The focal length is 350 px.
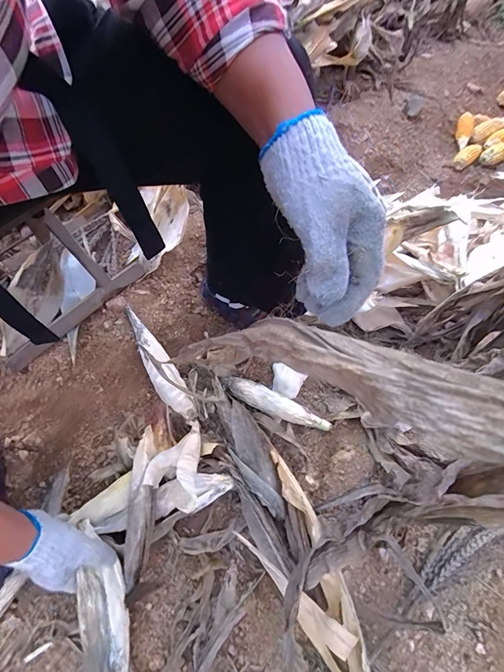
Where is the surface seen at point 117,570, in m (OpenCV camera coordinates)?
(-0.181, 0.313, 0.467)

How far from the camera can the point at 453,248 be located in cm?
75.5

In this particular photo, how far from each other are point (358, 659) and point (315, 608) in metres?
0.068

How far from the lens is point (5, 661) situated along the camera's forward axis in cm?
45.9

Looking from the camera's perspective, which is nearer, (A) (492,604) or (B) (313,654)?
(B) (313,654)

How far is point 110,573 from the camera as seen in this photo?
46.0cm

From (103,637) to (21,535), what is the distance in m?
0.167

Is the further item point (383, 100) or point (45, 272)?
point (383, 100)

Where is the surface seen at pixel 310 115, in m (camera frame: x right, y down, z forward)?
(0.039, -0.147, 0.233)

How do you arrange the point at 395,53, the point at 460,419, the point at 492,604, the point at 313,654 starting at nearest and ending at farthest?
the point at 460,419 < the point at 313,654 < the point at 492,604 < the point at 395,53

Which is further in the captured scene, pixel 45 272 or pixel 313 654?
pixel 45 272

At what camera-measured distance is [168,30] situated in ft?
0.861

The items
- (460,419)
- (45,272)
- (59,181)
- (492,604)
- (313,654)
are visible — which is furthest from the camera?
(45,272)

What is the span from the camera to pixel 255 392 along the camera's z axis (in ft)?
2.014

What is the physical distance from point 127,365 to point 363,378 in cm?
59.8

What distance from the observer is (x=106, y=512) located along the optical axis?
501 millimetres

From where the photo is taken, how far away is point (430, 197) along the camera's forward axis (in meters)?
0.904

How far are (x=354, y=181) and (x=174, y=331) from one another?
0.503 metres

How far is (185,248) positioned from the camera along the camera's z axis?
734 millimetres

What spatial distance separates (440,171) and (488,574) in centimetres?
99.4

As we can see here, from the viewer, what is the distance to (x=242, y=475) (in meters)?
0.535

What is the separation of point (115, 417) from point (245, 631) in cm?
37.4

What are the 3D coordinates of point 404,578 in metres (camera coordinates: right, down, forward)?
(0.205, 0.327, 0.470)
